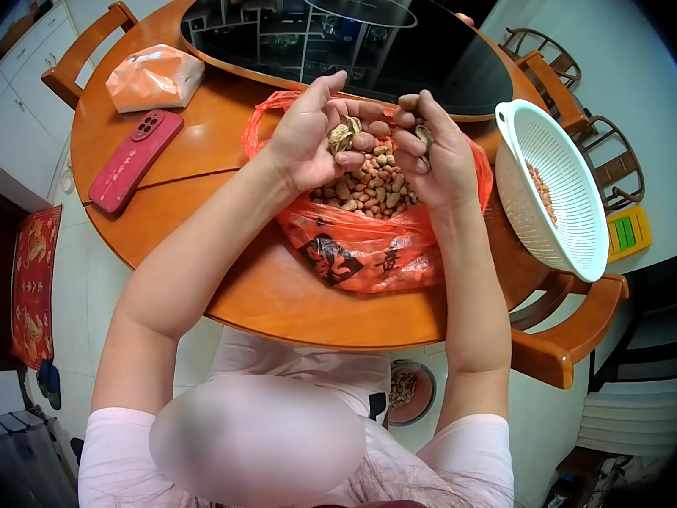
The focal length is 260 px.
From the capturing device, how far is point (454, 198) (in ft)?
0.704

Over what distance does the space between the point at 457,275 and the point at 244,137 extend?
0.266 meters

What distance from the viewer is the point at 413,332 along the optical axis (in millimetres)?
282

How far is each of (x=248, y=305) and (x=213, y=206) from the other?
0.375ft

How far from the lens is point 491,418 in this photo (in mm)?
196

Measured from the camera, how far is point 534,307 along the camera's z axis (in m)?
0.418

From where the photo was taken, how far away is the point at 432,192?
0.228m

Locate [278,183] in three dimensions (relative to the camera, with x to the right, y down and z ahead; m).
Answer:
(-0.050, -0.059, 0.208)

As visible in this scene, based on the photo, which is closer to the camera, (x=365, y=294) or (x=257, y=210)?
(x=257, y=210)

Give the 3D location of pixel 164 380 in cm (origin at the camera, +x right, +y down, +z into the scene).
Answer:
(-16.2, 11.9, 18.0)

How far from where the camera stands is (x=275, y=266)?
275mm

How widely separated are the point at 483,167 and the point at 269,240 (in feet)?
0.863

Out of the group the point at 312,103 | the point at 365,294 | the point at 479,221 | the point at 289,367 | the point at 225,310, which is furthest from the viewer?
the point at 289,367

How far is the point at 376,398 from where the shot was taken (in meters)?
0.461

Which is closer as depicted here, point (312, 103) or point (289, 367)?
point (312, 103)

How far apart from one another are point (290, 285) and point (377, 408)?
1.092 feet

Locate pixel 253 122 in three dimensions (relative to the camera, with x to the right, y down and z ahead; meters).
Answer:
(-0.092, -0.145, 0.247)

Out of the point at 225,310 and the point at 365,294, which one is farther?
the point at 365,294

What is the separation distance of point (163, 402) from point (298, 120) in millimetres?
277

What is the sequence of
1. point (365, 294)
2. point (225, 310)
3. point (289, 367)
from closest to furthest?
1. point (225, 310)
2. point (365, 294)
3. point (289, 367)

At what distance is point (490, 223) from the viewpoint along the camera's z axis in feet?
1.139

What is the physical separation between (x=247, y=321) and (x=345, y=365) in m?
0.326

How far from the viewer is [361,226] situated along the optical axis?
24.9 centimetres
